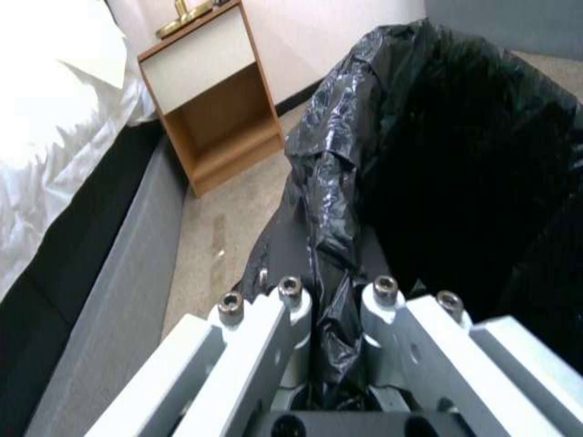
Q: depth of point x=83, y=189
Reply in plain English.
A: Point x=83, y=189 is at a depth of 66.4 cm.
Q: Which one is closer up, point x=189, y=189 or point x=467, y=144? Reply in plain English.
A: Of point x=467, y=144 and point x=189, y=189, the one nearer the lens is point x=467, y=144.
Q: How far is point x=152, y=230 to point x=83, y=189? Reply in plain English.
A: The segment joining point x=152, y=230 and point x=83, y=189 has a length of 21.5 cm.
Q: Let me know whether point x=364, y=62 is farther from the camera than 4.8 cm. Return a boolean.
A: True
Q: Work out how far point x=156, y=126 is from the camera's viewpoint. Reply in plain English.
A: The distance between the lens and point x=156, y=126 is 127.3 cm.
